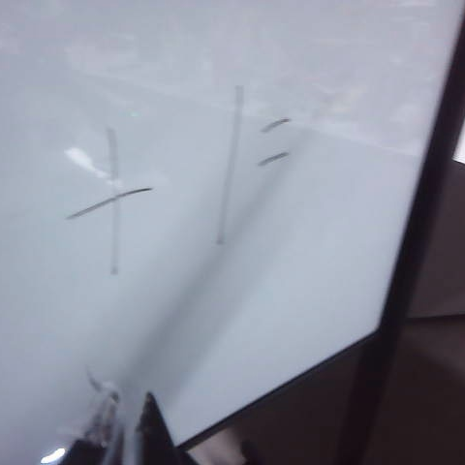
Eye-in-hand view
- Work out how far left or right the whiteboard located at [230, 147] is from the claw.
- 4.9 cm right.
- distance camera the whiteboard
- 32.8 cm.
